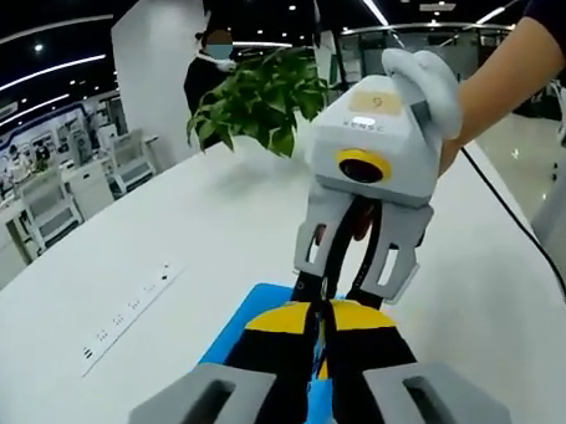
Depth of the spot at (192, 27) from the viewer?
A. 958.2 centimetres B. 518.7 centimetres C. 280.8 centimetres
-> C
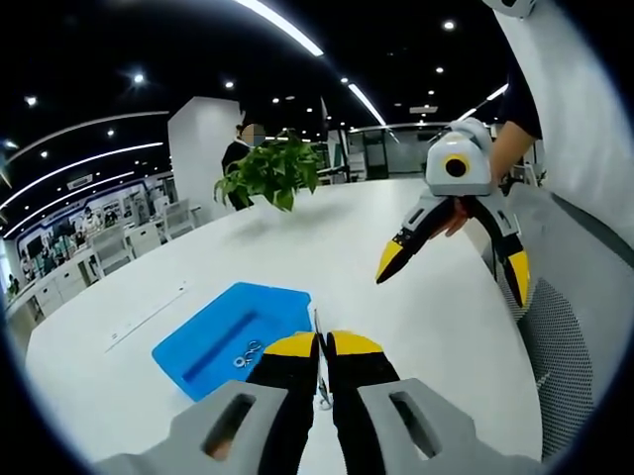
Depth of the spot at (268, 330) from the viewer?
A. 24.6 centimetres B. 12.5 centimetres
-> A
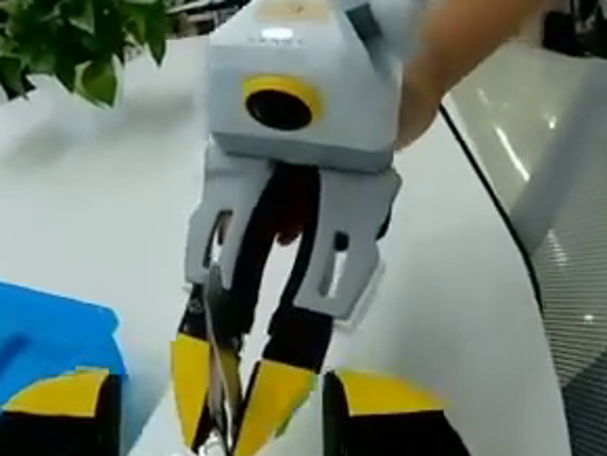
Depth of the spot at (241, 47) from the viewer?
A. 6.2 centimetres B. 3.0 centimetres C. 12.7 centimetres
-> C
